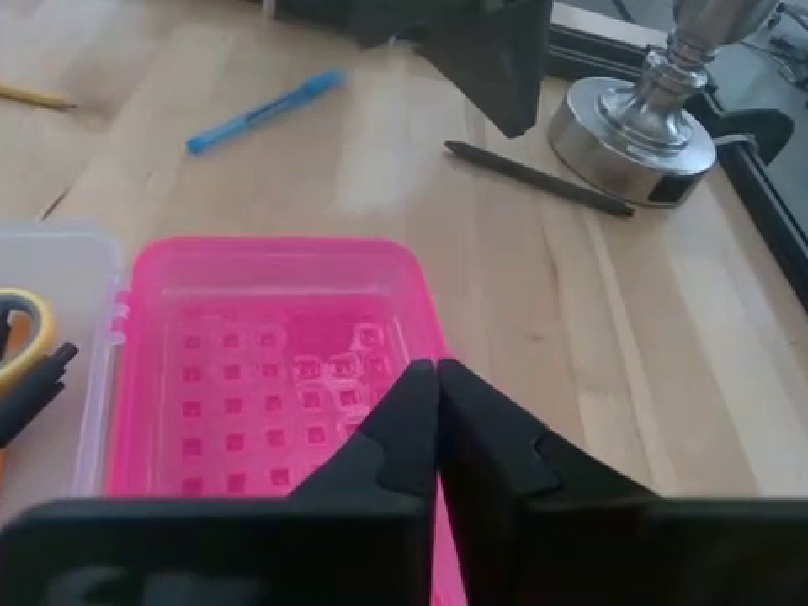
<question>A person stands opposite the camera, facing it. Is 'reach left from the black pen at (487, 160)' the right advice for getting the blue pen at (327, 81)?</question>
<answer>no</answer>
<question>If the camera image is displayed rotated a half-turn, which side, left or right, would the black pen at (487, 160) be on relative to the blue pen at (327, 81)?</question>
<answer>left</answer>
